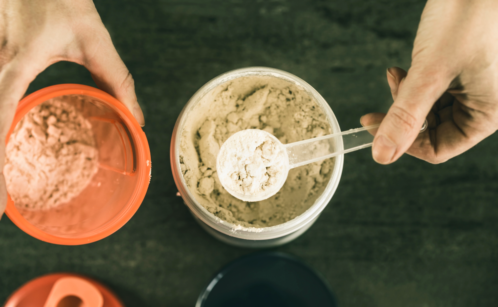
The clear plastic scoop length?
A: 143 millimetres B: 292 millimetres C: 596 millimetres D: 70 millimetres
A
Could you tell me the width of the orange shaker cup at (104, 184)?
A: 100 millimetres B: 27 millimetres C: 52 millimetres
A
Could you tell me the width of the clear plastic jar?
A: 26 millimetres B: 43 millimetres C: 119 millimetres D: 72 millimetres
C
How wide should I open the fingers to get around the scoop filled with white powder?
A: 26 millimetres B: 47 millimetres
B
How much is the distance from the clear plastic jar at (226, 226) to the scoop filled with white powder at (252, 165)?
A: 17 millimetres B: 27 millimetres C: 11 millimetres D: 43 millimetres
D
